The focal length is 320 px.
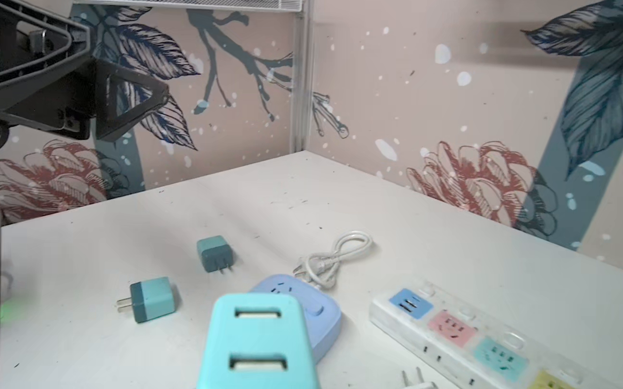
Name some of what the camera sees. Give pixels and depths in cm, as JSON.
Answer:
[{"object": "light blue plug", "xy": [256, 374], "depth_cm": 6.5}, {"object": "long power strip", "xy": [520, 364], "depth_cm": 30.7}]

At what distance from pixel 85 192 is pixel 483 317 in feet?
2.355

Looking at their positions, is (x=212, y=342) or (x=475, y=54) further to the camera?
(x=475, y=54)

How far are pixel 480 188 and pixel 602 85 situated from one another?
0.207m

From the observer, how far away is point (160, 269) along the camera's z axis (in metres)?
0.416

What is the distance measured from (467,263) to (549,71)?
12.22 inches

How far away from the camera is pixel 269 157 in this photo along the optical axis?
0.939 meters

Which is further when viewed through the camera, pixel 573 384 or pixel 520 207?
pixel 520 207

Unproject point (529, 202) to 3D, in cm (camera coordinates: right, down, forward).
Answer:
(36.1, 1.6, 62.1)

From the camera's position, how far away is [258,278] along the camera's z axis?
1.381 feet

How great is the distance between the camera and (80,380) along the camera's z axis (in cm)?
26.3

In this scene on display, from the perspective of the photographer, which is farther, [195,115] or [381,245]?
[195,115]

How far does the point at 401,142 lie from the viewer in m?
0.771

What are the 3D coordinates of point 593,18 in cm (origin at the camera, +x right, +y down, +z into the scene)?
(37.7, -22.2, 53.4)

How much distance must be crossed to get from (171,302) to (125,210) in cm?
29.6

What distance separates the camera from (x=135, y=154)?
67.6 cm

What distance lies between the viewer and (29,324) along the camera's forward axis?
1.007 feet

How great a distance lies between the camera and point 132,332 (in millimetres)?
317
